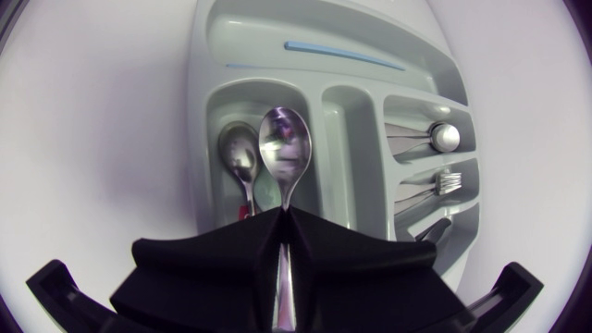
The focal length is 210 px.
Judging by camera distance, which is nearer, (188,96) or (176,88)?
(188,96)

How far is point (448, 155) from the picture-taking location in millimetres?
205

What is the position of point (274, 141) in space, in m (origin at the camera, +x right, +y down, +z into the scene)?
(-0.007, -0.007, 0.106)

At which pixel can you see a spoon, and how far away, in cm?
(284, 147), 10.5 cm

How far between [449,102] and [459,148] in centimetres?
10.3

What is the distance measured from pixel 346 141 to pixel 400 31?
14.5 centimetres

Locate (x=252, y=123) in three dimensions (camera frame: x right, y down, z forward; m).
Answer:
(-0.023, -0.022, 0.139)

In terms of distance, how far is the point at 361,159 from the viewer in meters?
0.15

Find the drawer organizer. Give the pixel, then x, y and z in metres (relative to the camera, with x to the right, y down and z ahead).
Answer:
(205, 55), at (-0.046, -0.057, 0.103)

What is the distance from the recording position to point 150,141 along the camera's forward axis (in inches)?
4.53

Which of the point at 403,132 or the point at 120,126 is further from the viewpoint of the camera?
the point at 403,132

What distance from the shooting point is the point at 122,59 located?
10.8cm

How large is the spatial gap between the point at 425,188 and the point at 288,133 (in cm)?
20.4

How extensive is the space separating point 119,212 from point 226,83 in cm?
10.7

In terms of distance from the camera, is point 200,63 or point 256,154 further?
point 256,154

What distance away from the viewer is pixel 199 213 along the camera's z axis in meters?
0.10

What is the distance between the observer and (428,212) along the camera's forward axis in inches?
7.63

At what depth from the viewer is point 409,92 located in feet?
0.50

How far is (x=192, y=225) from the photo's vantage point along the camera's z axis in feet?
0.40
